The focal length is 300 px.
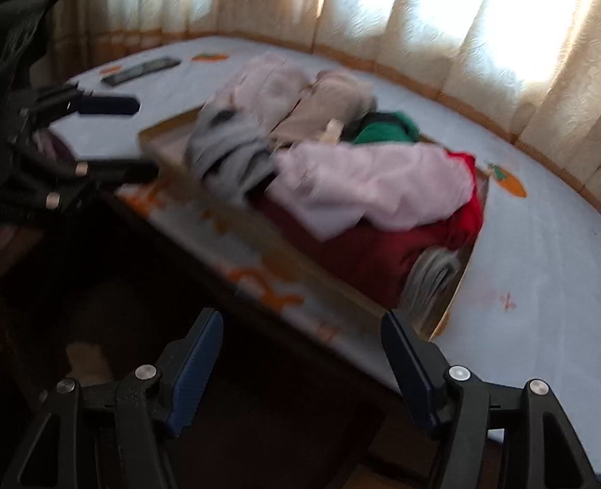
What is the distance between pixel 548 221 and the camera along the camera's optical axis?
29.4 cm

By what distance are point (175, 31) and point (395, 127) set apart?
32.15 inches

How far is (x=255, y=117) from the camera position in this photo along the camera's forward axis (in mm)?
260

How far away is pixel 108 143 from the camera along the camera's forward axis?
0.267 metres

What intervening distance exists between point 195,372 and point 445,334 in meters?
0.171

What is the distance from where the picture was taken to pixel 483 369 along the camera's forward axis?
0.565ft

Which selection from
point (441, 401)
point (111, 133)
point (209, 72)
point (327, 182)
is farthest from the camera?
point (209, 72)

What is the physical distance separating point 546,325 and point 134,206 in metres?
0.375

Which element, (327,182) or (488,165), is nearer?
(327,182)

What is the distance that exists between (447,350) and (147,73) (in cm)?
57.5

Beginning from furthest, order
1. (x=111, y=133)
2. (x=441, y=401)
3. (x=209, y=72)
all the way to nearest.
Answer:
(x=209, y=72)
(x=111, y=133)
(x=441, y=401)

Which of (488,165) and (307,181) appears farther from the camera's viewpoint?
(488,165)

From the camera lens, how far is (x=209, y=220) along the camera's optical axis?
21.3 centimetres

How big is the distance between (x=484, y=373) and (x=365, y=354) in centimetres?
9.8

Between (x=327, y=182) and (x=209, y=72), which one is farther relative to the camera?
(x=209, y=72)

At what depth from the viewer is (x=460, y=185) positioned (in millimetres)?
178

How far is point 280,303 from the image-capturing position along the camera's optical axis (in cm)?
18.1

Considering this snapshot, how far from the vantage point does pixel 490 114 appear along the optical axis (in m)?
0.447

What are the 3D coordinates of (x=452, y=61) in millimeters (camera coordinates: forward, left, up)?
(417, -279, 333)

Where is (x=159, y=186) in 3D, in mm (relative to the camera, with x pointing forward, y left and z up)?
(231, 120, 49)

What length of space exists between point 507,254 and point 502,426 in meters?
0.236

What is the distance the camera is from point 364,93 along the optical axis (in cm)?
28.0

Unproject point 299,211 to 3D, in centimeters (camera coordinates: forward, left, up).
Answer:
(16.8, 0.1, 1.9)
